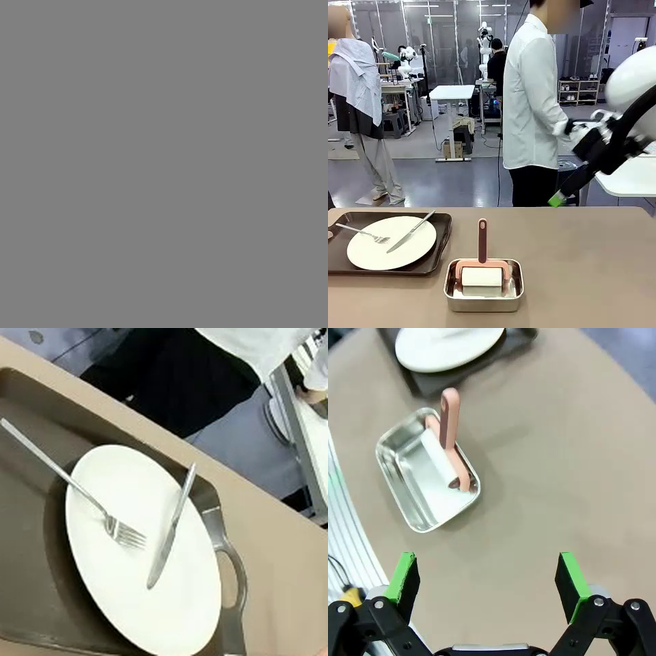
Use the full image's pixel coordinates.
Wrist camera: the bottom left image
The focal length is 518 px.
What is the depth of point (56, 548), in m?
0.503
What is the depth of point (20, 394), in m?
0.521
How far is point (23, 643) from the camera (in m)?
0.412
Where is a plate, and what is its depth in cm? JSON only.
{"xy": [144, 553], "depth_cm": 58.5}
